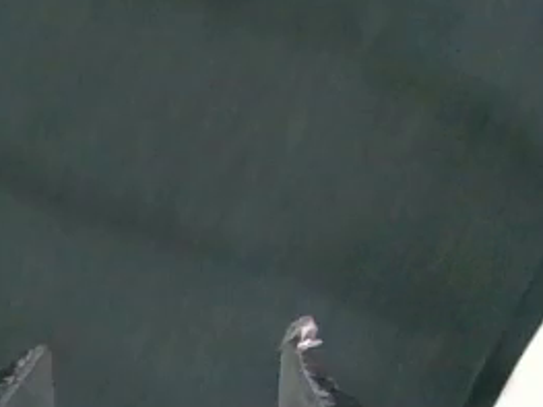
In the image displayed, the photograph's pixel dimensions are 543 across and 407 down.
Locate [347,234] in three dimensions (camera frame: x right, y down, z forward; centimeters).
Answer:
(2.1, 0.9, 23.3)

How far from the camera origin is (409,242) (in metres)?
0.23

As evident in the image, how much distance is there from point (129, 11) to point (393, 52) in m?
0.07

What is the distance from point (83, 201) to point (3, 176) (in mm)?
25

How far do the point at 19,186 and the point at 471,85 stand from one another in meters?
0.13

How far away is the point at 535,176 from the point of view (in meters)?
0.23

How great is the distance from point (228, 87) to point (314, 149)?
0.03m

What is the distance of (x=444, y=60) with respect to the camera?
22.9 centimetres

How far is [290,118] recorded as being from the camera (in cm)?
23.1

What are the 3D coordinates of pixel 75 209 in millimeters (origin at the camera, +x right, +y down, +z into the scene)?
(-58, 2, 237)

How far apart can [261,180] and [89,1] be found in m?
0.07

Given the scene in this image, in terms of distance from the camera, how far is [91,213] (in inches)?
9.31

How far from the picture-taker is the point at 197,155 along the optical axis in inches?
9.20

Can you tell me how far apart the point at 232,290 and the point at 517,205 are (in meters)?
0.08

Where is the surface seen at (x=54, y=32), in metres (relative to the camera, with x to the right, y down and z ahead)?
(-0.062, -0.049, 0.231)

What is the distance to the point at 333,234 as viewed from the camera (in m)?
0.23

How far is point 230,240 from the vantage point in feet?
0.77

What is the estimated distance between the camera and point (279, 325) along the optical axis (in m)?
0.23
